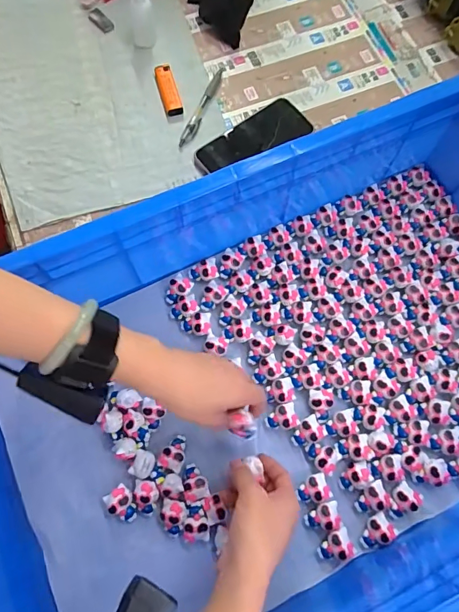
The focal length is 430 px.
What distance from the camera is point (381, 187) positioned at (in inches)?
21.68

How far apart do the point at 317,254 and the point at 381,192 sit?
123 millimetres

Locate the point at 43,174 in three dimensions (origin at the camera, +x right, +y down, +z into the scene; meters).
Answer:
(-0.254, -0.179, 0.572)

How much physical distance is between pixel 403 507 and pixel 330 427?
0.10 m

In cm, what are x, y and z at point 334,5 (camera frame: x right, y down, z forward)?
(16.9, -48.1, 66.5)

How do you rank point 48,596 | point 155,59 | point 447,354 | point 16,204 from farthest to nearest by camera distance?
point 155,59 > point 16,204 > point 447,354 > point 48,596

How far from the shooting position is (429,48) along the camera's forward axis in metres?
0.64

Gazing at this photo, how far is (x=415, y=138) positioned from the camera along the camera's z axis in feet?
1.62

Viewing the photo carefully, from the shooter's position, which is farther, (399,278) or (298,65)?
(298,65)

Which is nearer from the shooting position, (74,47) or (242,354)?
(242,354)

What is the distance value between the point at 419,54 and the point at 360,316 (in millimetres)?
445

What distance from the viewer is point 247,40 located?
2.100 ft

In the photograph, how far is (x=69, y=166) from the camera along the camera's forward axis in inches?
22.63

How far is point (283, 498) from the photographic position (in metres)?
0.37

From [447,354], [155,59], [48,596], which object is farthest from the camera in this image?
[155,59]

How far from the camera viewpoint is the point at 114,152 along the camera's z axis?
583 millimetres

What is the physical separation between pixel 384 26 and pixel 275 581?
77.5 centimetres

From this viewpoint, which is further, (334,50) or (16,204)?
(334,50)

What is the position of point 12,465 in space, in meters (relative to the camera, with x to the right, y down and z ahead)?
(-0.230, 0.168, 0.457)

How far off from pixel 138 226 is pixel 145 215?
14mm

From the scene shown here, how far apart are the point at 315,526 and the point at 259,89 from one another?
1.871ft

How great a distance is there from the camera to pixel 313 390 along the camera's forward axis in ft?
1.55

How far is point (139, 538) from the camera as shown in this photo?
0.44 meters
